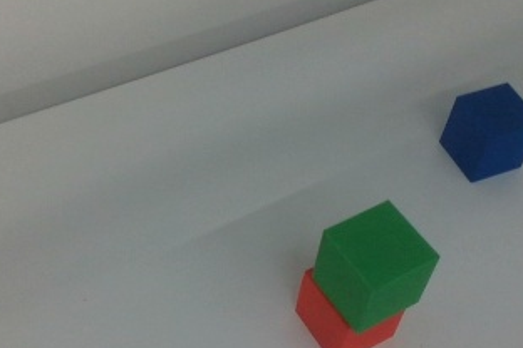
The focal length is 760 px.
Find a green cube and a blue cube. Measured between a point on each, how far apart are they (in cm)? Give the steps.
Green cube: pixel (376, 261), depth ≈ 43.0 cm
Blue cube: pixel (491, 127), depth ≈ 58.4 cm
Difference across the image ≈ 14.9 cm
Depth difference = 58.4 - 43.0 = 15.4 cm
Straight-line distance = sqrt(difference across the image^2 + depth difference^2) = sqrt(14.9^2 + 15.4^2) = 21.4 cm
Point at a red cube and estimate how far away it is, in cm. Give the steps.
Position in the image: (342, 342)
Opposite edges: (297, 305), (378, 342)
Span in pixels = sqrt((378 - 297)^2 + (342 - 305)^2) = 89 px
True span ≈ 5.8 cm
Distance = focal length * true span / span in pixels = 760 * 5.8 / 89 = 49.5 cm
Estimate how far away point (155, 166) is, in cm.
58.9
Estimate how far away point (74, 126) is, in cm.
60.3
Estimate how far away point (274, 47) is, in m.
0.682
